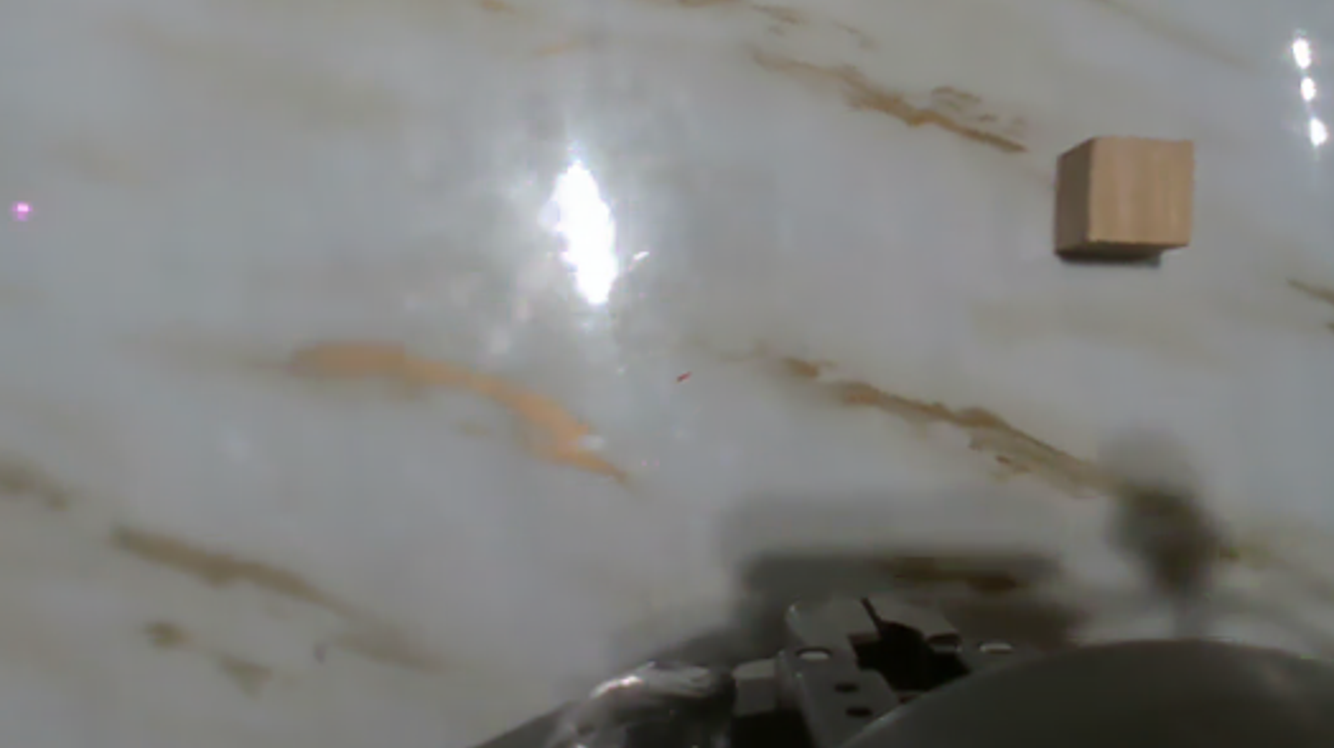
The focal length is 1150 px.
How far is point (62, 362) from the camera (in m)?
0.353
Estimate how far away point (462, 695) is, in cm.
35.2
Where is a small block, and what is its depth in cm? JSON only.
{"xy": [1121, 174], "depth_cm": 33.1}
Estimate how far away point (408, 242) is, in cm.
35.6
